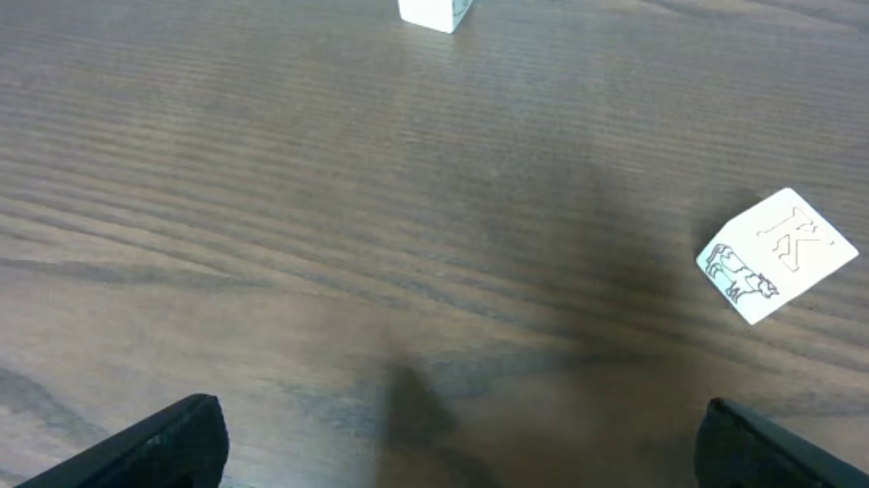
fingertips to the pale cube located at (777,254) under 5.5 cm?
Nope

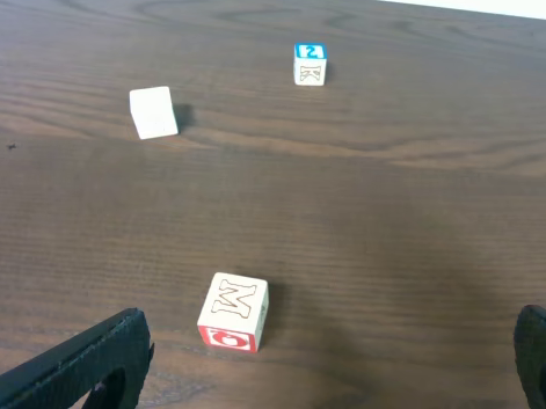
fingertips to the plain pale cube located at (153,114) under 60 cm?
Yep

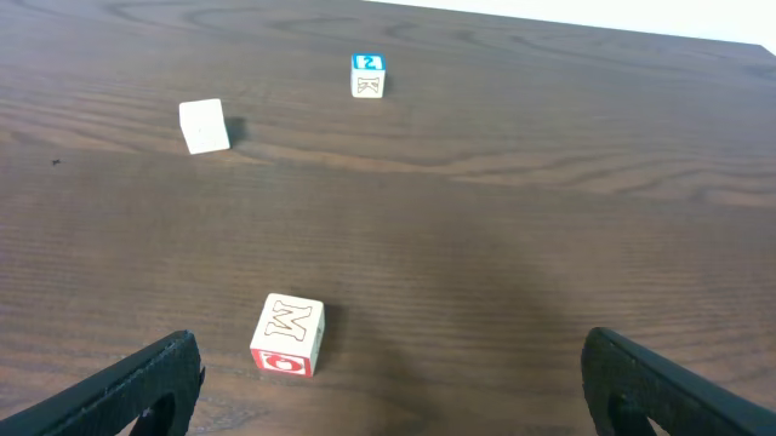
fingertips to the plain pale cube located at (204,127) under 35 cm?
Yep

